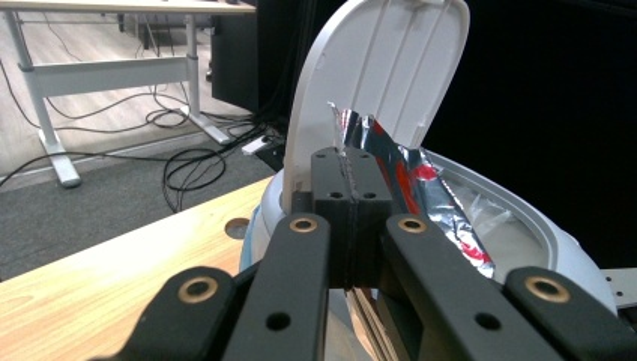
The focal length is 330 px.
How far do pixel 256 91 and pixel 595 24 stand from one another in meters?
1.467

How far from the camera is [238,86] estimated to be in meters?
1.912

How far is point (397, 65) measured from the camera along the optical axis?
199mm

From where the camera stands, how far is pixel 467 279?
0.200ft

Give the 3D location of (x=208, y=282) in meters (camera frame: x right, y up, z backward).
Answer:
(-0.021, -0.020, -0.063)

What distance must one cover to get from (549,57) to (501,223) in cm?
76.7

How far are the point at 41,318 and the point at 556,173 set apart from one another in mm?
1082

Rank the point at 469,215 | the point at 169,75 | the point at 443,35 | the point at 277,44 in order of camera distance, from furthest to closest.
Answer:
the point at 169,75 → the point at 277,44 → the point at 469,215 → the point at 443,35

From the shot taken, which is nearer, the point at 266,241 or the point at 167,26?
the point at 266,241

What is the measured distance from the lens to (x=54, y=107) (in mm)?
1832

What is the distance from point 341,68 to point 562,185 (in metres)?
0.954

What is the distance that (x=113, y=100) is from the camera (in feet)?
6.690

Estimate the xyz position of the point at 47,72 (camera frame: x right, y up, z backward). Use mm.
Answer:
(-1166, 463, -1391)

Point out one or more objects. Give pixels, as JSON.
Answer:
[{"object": "foil", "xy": [409, 181]}]

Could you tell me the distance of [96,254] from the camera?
0.434 m

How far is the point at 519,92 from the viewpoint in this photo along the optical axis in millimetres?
865

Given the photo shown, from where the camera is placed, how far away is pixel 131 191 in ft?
4.659

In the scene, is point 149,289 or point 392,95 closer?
point 392,95
